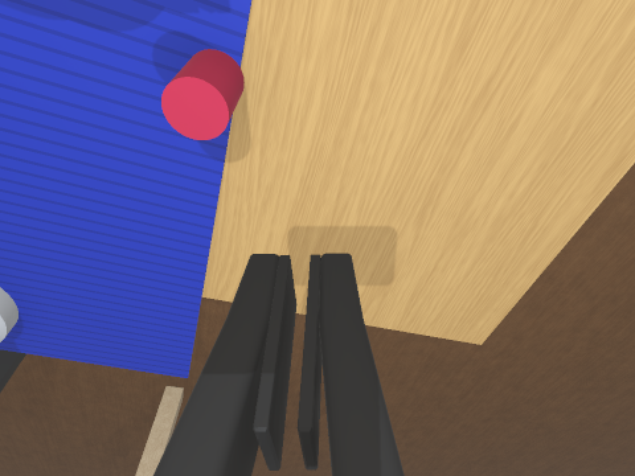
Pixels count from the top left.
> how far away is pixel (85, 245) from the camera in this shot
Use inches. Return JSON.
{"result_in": 12.7}
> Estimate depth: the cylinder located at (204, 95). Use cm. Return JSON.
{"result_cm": 19.7}
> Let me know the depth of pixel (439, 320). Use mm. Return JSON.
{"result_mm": 371}
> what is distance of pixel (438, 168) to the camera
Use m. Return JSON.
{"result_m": 0.269}
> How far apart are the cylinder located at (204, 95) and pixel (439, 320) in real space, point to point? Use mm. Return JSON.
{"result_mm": 280}
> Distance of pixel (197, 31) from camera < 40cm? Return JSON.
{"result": true}
